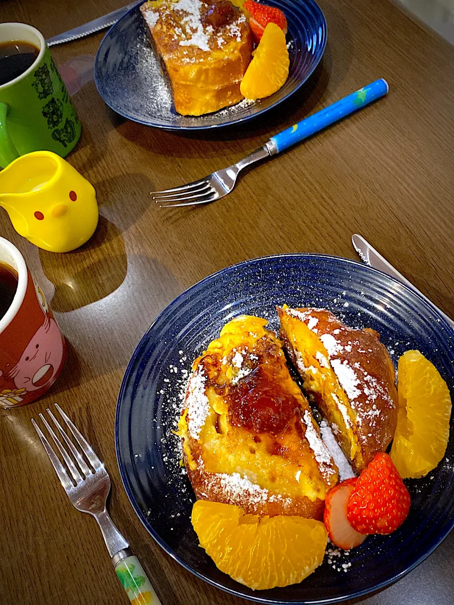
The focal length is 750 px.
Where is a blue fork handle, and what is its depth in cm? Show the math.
Location: (329, 115)
Edges: (274, 145), (387, 84)
Apparent size = sqrt((387 - 274)**2 + (145 - 84)**2) = 128 px
Actual size ~ 10.0 cm
Depth = focal length * actual size / apparent size = 750 * 10.0 / 128 = 58.6 cm
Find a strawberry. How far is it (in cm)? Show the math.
Location: (378, 498)
Edges: (371, 533), (387, 453)
Apparent size = sqrt((387 - 371)**2 + (533 - 453)**2) = 82 px
Actual size ~ 4.2 cm
Depth = focal length * actual size / apparent size = 750 * 4.2 / 82 = 38.4 cm
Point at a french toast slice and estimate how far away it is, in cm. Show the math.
Location: (252, 428)
Edges: (222, 330), (283, 514)
Apparent size = sqrt((283 - 222)**2 + (514 - 330)**2) = 194 px
Actual size ~ 10.9 cm
Depth = focal length * actual size / apparent size = 750 * 10.9 / 194 = 42.1 cm
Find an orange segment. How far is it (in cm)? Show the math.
Location: (259, 544)
Edges: (194, 527), (321, 560)
Apparent size = sqrt((321 - 194)**2 + (560 - 527)**2) = 131 px
Actual size ~ 6.8 cm
Depth = focal length * actual size / apparent size = 750 * 6.8 / 131 = 38.9 cm
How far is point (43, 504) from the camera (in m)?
0.446
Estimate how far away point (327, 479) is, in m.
0.410
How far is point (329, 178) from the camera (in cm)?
56.2
